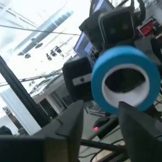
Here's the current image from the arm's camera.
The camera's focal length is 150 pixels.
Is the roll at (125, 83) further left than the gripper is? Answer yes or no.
No.
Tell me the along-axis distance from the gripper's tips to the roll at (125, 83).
~36 mm.
